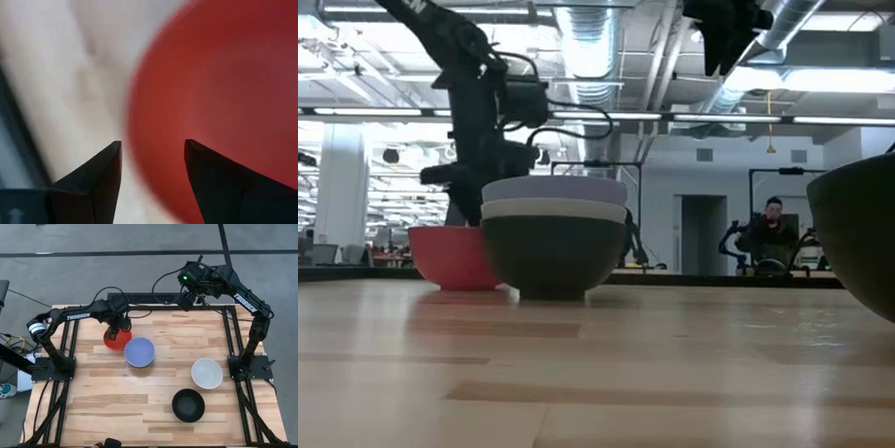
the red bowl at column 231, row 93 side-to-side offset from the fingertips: right: 66 millimeters
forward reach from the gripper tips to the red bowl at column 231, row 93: 55 millimeters
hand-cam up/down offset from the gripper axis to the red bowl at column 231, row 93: up: 17 millimeters
